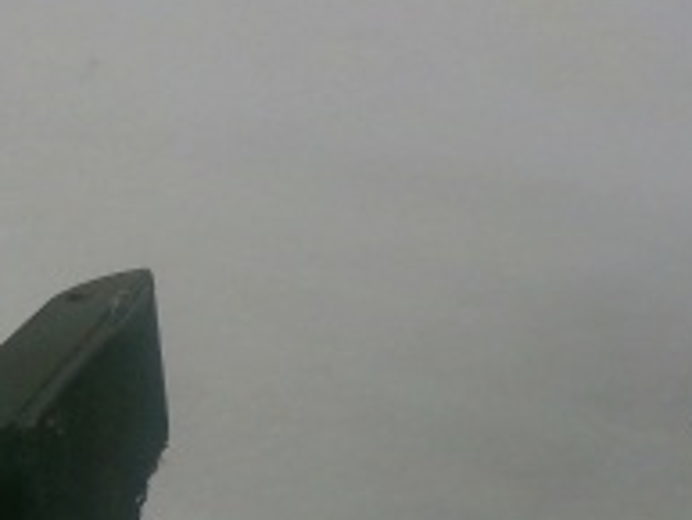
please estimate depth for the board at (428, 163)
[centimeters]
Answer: Approximately 19cm
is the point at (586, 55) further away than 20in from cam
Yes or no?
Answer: No
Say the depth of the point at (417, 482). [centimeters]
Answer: Approximately 15cm
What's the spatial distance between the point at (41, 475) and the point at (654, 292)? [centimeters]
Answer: Approximately 14cm
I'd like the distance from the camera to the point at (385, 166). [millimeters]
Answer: Approximately 195mm
